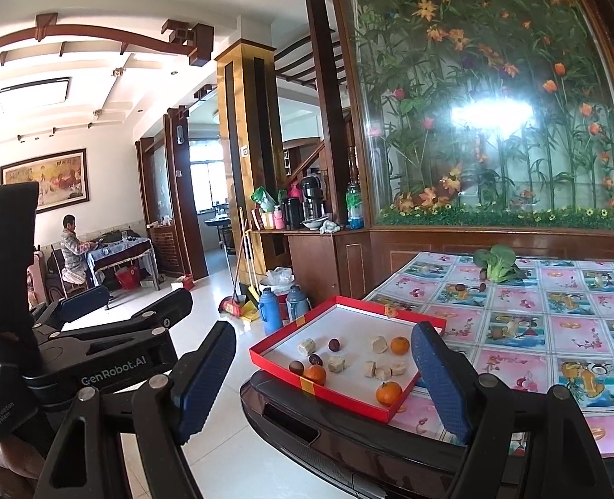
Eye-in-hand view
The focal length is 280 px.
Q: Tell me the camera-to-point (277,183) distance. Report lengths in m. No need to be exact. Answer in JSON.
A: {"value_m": 2.5}
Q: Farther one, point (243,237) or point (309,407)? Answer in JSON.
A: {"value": "point (243,237)"}
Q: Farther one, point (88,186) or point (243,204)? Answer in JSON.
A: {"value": "point (88,186)"}
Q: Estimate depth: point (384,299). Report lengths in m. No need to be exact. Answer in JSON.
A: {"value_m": 0.6}
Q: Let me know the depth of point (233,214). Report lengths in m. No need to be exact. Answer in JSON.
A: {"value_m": 2.5}
